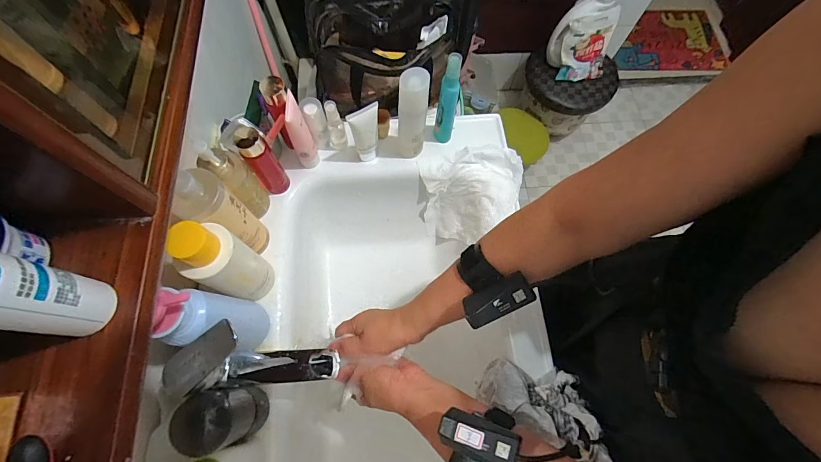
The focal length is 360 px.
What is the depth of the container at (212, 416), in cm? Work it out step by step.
Endpoints: (168, 436), (269, 399)
Real span ≈ 12.1 cm
Apparent span = √((269 − 168)² + (436 − 399)²) = 108 px
Distance = focal length × real span ÷ apparent span = 360 × 12.1 ÷ 108 = 40.3 cm
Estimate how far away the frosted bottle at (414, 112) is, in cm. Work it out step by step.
Endpoints: (415, 67), (408, 158)
Real span ≈ 14.2 cm
Apparent span = √((415 − 408)² + (158 − 67)²) = 91 px
Distance = focal length × real span ÷ apparent span = 360 × 14.2 ÷ 91 = 56.2 cm
